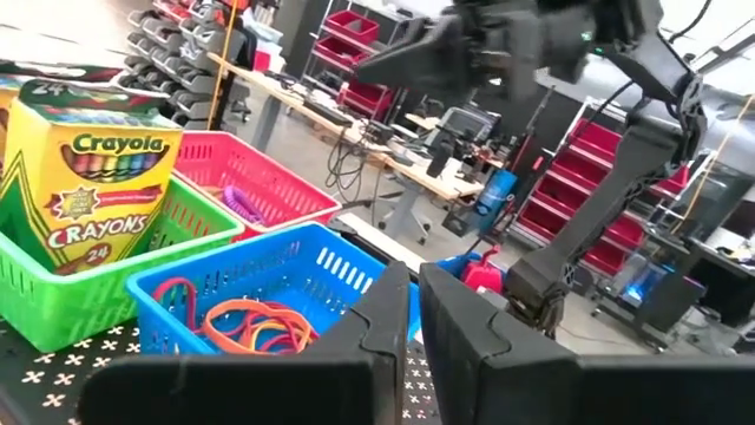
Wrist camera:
Query: left or right to line up w/ the blue basket near 297,267?
Result: left
Query: What is the forward (approach-axis) distance from the jaw tips to the blue basket near 297,267 (inches)? Digits only.
Result: 6.5
Query: how much further forward from the jaw tips to the colourful pack near 92,141
I need it in inches. Digits only.
Result: 3.6
Query: In gripper-forward terms, how far away is the green basket near 59,308 from the tips (inches)? Digits only.
Result: 1.6
Query: Which side of the fingers is the green basket near 59,308 on, and how far over (inches)? Digits only. Count right as positive.
Result: -5.8
Query: i need the depth for the red basket near 218,163
I need it in inches. Digits only.
Result: 15.0
